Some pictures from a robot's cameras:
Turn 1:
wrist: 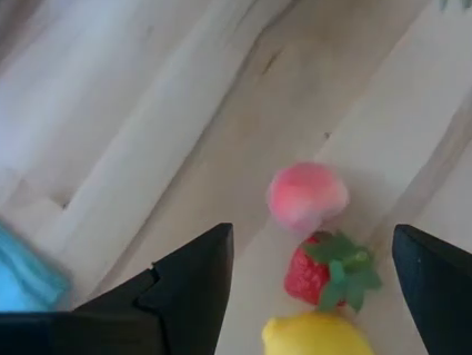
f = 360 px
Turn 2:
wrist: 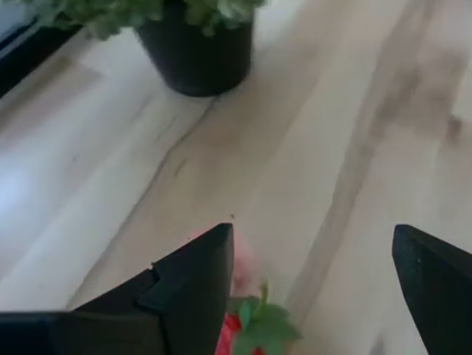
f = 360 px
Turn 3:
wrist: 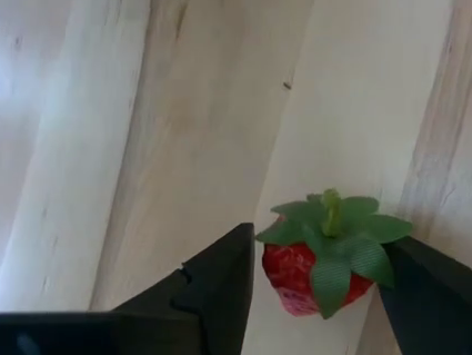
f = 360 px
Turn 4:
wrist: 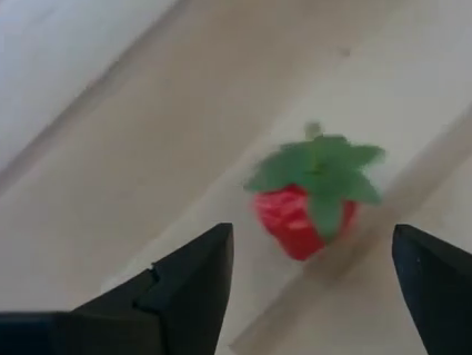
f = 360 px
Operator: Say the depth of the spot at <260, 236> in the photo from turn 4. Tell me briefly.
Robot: Approximately 13 cm.
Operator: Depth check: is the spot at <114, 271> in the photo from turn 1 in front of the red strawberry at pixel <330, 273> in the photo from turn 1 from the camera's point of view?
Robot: No
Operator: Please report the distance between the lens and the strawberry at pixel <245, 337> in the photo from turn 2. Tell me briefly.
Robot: About 16 cm.
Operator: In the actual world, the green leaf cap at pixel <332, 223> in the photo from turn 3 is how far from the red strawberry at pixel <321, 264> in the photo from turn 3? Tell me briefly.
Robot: ~1 cm
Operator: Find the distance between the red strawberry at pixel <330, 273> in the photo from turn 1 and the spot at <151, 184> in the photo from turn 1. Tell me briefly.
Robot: Roughly 10 cm in a straight line.
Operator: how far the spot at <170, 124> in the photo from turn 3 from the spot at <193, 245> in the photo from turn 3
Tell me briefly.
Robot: Roughly 4 cm.
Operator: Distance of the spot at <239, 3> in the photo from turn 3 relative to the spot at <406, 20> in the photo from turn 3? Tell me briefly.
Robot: approx 6 cm
